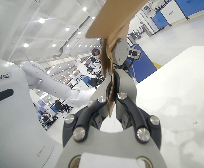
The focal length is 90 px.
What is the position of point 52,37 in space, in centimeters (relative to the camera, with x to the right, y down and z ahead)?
(-279.6, -259.6, 484.7)

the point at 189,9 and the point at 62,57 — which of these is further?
the point at 62,57

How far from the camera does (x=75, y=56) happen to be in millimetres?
6974

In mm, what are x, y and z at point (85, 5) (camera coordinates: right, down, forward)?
(-924, -4320, 4423)

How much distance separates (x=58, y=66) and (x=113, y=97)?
7453 millimetres

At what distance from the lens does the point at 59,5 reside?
3.57 m

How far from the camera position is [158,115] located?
377mm

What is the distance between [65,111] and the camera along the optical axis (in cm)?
584.6

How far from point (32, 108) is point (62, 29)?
5.81 meters

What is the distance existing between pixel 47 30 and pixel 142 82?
5440mm

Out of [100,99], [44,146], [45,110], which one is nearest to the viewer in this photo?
[100,99]

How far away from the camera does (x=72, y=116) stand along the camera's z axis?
0.08m

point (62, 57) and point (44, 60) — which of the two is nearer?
point (44, 60)

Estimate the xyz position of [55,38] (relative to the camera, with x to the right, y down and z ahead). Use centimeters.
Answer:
(-270.1, -267.0, 506.6)

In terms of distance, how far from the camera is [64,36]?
17.459 ft

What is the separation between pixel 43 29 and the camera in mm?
4090

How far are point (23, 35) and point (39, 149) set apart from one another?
519.1 centimetres

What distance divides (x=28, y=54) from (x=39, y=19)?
6.727 feet

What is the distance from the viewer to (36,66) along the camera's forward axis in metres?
0.48

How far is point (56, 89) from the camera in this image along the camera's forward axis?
53.3 centimetres

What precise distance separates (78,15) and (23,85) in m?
5.89

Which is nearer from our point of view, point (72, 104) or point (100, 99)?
point (100, 99)

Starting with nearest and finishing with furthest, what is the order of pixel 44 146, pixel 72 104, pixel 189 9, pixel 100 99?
pixel 100 99 → pixel 44 146 → pixel 72 104 → pixel 189 9
